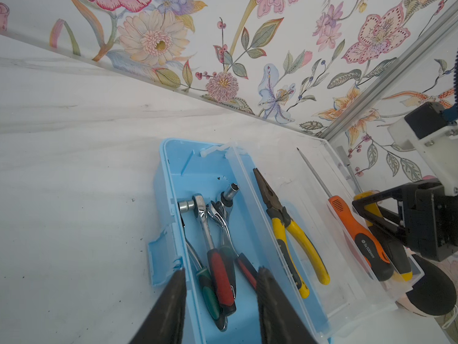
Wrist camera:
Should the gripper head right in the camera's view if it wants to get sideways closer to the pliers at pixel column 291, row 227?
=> Yes.
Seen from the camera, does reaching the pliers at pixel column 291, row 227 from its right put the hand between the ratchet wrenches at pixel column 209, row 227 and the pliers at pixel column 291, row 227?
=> No.
